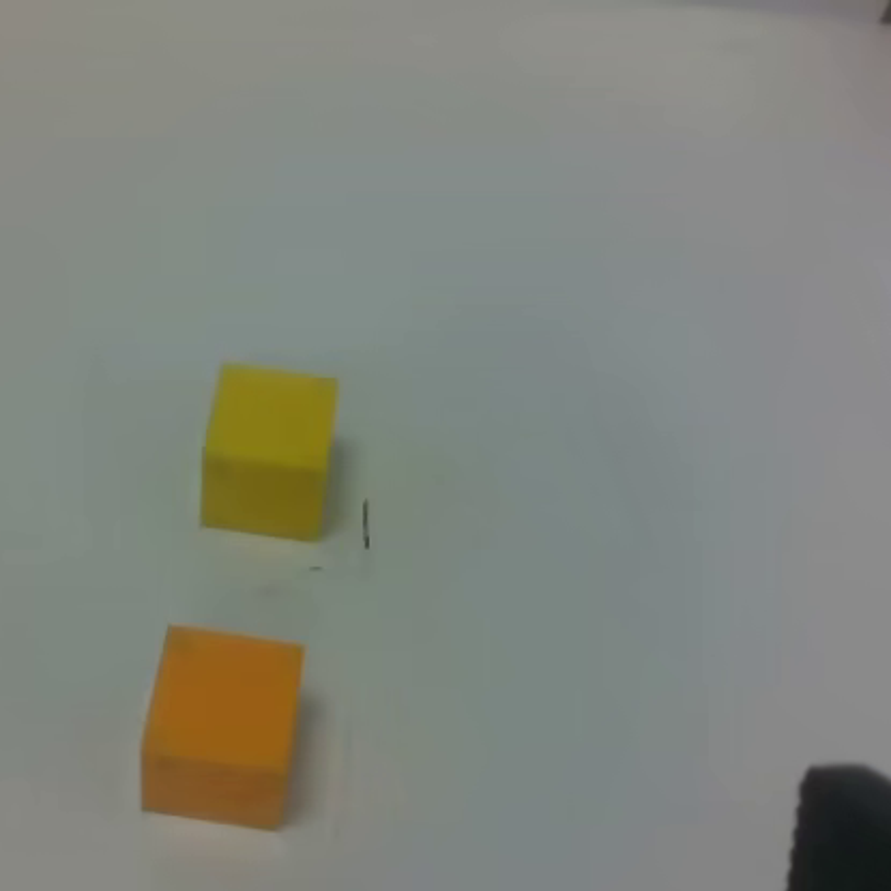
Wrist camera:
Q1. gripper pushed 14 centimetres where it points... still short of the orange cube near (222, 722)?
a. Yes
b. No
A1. a.

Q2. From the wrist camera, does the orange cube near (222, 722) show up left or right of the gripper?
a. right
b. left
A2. b.

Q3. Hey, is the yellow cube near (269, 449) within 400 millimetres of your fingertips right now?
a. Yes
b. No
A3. a.

